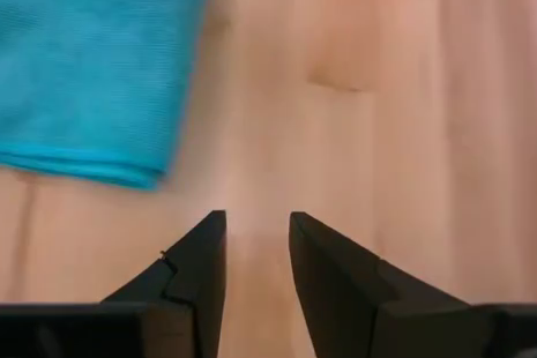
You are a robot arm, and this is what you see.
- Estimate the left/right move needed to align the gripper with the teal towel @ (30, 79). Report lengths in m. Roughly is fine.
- 0.11 m to the left.
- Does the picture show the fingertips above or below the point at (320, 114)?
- Below.
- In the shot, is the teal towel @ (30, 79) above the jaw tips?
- Yes.
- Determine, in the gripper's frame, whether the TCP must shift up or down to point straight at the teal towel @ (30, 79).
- Up.
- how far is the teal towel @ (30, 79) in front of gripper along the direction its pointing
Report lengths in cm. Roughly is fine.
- 10 cm.
